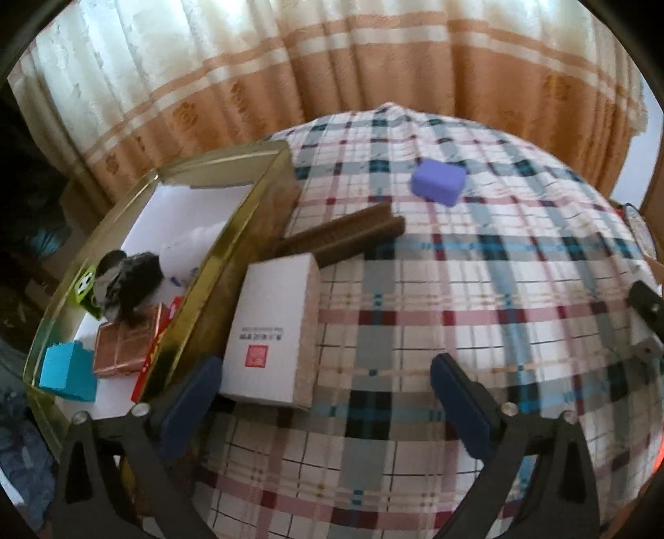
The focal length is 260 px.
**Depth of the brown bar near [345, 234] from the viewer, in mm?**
160 millimetres

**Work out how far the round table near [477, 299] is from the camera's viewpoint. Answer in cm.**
12.9 centimetres

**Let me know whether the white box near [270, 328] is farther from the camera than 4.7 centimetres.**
yep

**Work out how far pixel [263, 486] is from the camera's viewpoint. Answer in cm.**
9.2 centimetres

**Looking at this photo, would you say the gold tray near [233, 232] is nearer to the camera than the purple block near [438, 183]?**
yep

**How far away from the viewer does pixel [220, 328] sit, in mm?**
124 millimetres

